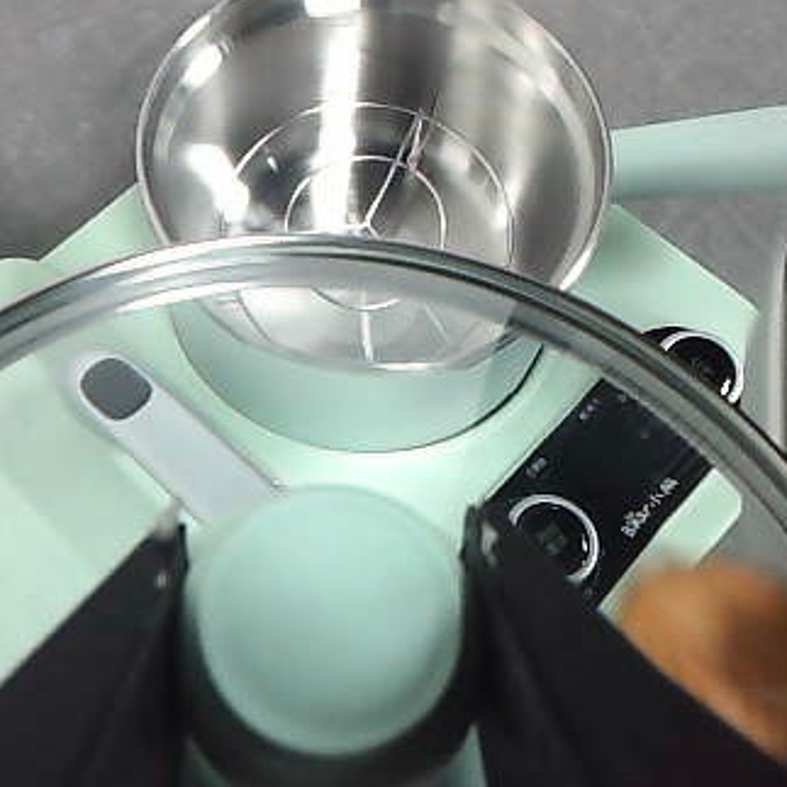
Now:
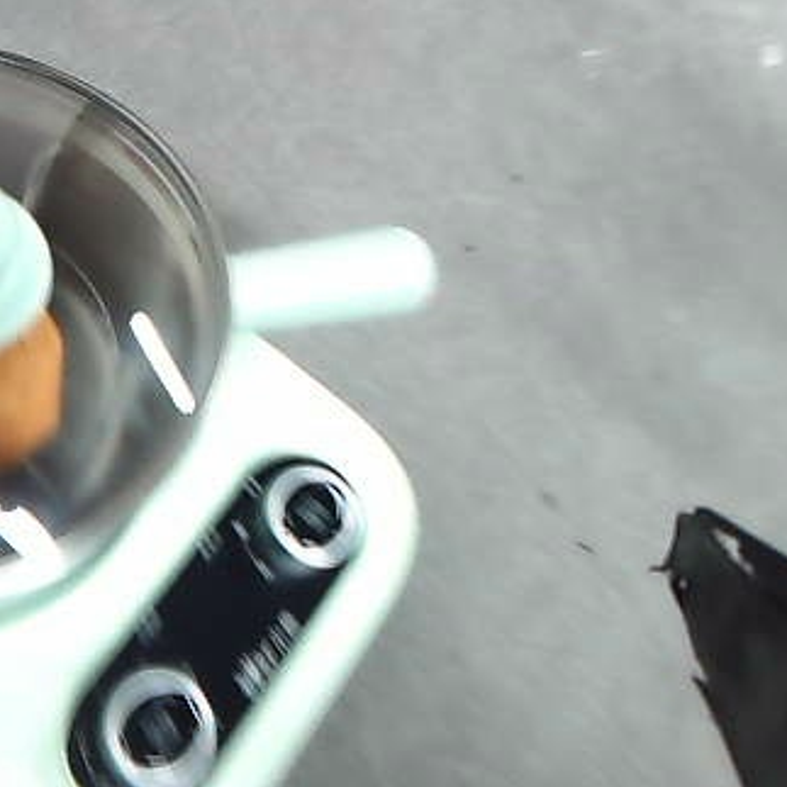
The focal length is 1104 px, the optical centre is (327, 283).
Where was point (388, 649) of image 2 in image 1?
hidden
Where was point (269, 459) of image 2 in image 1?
[651, 325]
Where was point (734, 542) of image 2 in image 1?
on the gripper
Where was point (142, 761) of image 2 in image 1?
hidden
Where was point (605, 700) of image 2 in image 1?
out of view
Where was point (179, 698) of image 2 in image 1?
[567, 506]
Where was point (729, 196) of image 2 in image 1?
out of view
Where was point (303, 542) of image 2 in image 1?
hidden
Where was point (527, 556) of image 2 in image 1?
out of view
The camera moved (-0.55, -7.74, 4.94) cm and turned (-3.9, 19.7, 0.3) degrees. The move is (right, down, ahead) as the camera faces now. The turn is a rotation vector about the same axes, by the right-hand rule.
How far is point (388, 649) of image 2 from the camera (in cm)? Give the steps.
Match in image 1: hidden, so can't triangulate
Estimated depth: about 44.7 cm
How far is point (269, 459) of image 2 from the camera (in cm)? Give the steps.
Match in image 1: (651, 325)
Lens distortion: small
Corrected for the turn = (651, 325) rotated by (3.9, -19.7, -0.3) degrees = (262, 248)
Disparity in y = 248 - 459 = -211 px
Pixels from centre = 248 - 283 = -35 px
Depth = (focal length * move down - pixels from centre * move ahead) / disparity = (1104 * (-7.74) - (-35) * 4.94) / (-211) = (-8544.96 - (-172.9)) / (-211) = -8372.06 / (-211) = 39.7 cm
